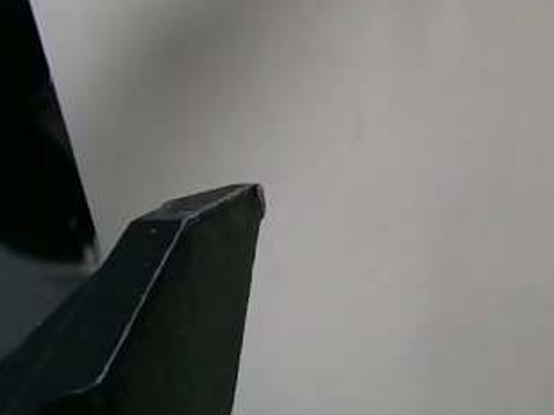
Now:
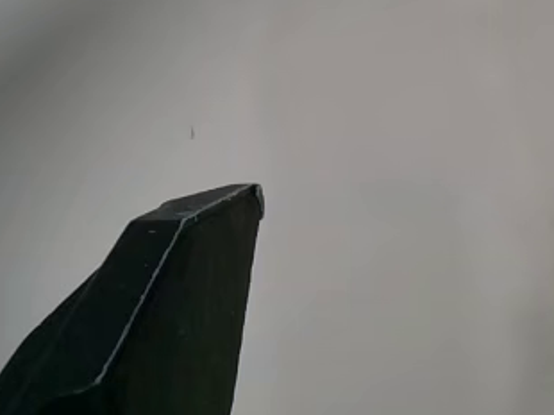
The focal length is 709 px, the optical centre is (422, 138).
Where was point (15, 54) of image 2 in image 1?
[212, 25]
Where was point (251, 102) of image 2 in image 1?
[412, 111]
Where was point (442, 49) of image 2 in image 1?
out of view
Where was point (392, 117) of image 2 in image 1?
[543, 152]
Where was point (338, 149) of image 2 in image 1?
[486, 173]
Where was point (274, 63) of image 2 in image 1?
[440, 77]
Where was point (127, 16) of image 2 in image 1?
[315, 8]
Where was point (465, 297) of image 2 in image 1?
out of view
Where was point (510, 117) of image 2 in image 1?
out of view
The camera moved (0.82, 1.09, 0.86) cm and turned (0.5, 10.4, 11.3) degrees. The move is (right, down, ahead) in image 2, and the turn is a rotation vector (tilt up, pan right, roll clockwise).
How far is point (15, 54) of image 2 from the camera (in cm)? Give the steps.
Same point in image 1: (212, 25)
Lens distortion: too large to triangulate
Depth ≈ 27.8 cm
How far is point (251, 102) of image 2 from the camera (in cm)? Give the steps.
Same point in image 1: (412, 111)
Lens distortion: small
Corrected for the turn = (412, 111) rotated by (-0.5, -10.4, -11.3) degrees = (278, 132)
Shift in y = 132 − 102 = 30 px
Pixels from centre = 132 − 138 = -6 px
Depth = (focal length × move down − pixels from centre × move ahead) / shift = (709 × 1.09 − (-6) × 0.86) / 30 = (772.81 − (-5.16)) / 30 = 777.97 / 30 = 25.9 cm
